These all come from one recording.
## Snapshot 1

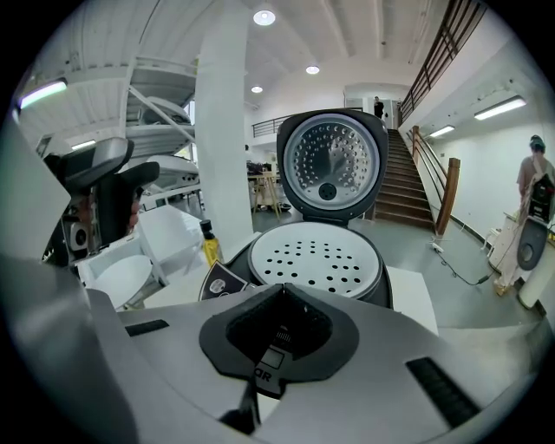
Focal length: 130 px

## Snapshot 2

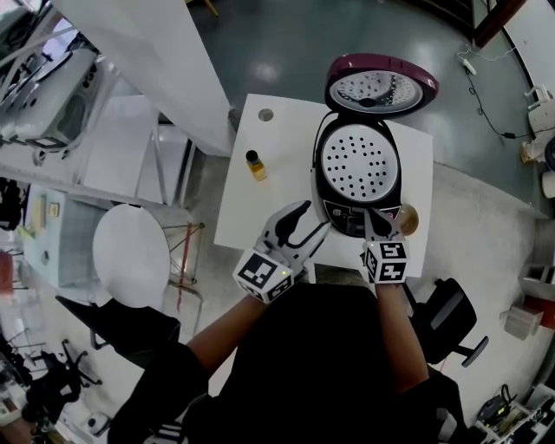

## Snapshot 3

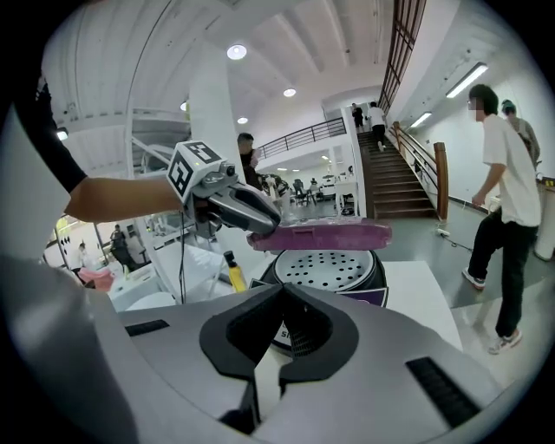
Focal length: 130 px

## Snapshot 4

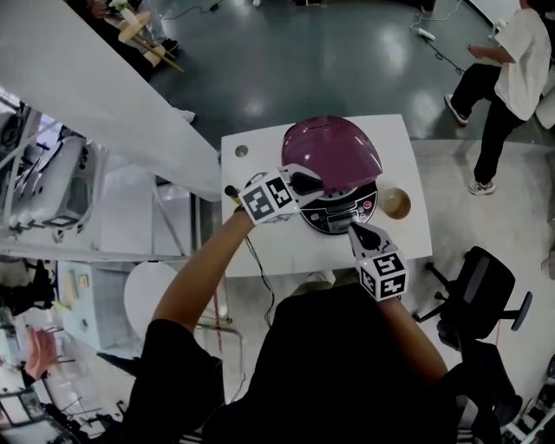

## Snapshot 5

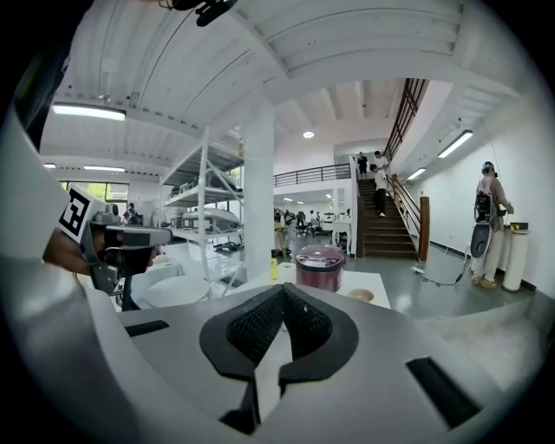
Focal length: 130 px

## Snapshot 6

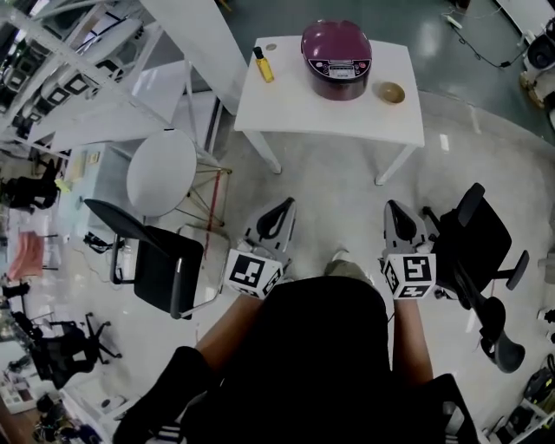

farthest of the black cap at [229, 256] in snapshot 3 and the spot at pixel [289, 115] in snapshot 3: the spot at pixel [289, 115] in snapshot 3
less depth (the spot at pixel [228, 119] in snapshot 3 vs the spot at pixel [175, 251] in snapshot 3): the spot at pixel [228, 119] in snapshot 3
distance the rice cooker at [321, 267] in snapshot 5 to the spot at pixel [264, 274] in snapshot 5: 0.530m
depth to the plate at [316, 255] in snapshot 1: 0.276m
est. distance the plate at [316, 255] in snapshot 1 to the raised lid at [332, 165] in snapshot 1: 0.218m
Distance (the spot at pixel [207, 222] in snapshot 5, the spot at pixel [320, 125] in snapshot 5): 8.229m
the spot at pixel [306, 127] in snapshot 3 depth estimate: 5.615m
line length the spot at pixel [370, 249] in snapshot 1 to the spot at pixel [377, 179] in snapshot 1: 0.161m
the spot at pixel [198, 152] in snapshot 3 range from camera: 0.162m
